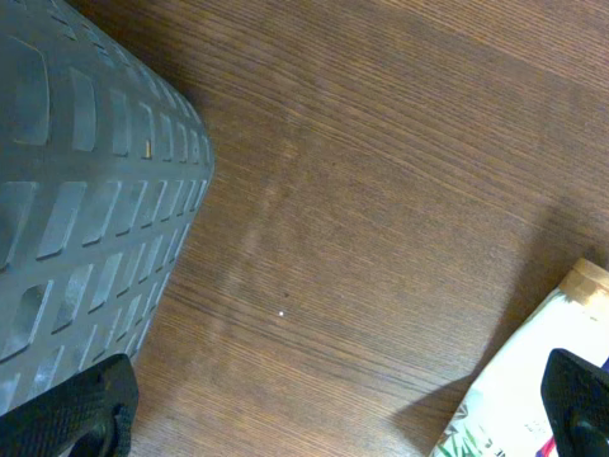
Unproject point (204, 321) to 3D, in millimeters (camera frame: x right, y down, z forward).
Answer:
(-78, 74, 335)

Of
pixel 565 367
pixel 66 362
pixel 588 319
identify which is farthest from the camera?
pixel 588 319

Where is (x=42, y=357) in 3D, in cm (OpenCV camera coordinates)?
(-9.6, 4.7, 15.9)

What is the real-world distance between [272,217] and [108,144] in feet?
0.583

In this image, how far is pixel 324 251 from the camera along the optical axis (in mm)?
315

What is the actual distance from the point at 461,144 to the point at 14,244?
0.875 feet

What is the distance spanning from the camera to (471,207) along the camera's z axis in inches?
11.60

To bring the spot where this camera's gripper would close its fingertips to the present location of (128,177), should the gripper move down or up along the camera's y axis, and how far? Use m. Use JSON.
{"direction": "up", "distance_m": 0.054}

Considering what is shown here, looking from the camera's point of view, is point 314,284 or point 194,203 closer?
point 194,203

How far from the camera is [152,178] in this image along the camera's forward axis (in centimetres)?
18.9

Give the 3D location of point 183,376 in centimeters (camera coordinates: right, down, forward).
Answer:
(-9.7, 12.0, 34.3)

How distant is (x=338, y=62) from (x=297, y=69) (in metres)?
0.030

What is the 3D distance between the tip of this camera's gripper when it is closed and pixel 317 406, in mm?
258

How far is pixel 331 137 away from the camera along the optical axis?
0.305 m

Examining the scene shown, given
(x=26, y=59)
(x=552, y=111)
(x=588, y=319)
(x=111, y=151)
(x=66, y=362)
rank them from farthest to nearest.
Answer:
(x=552, y=111)
(x=588, y=319)
(x=66, y=362)
(x=111, y=151)
(x=26, y=59)

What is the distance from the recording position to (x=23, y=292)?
13.2 cm

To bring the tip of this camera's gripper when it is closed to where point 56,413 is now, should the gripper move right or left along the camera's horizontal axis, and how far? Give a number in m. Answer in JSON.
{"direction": "left", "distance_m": 0.050}

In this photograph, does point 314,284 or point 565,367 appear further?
point 314,284

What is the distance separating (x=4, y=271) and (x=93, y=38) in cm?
9.1

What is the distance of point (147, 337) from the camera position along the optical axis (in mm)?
344

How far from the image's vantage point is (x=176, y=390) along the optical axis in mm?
345

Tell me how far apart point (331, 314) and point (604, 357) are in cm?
18.8

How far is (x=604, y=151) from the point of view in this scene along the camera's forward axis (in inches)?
10.88

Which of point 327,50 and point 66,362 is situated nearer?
point 66,362

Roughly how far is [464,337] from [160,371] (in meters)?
0.245

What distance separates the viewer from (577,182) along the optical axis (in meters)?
0.281

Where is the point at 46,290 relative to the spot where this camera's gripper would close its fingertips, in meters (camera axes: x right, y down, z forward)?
(-0.093, -0.014, 0.048)
